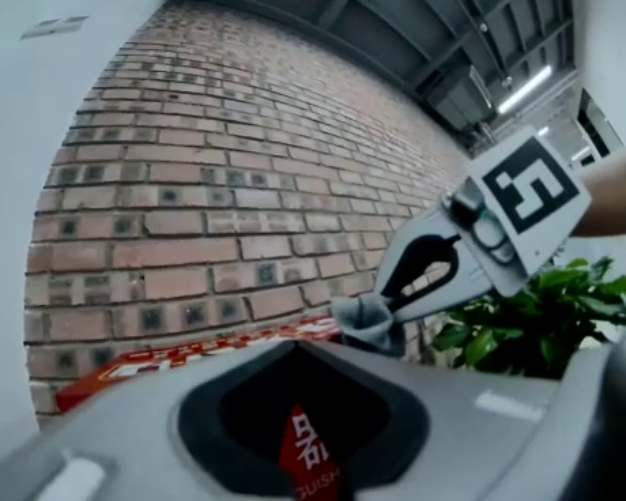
measured depth of the spot at pixel <188, 332>: 300mm
distance from the spot at pixel <143, 362> to the spot at pixel <134, 142>: 462mm
the spot at pixel <154, 91> depth estimate: 389mm
the spot at pixel <278, 195> ↔ the spot at pixel <154, 91> distance: 492mm
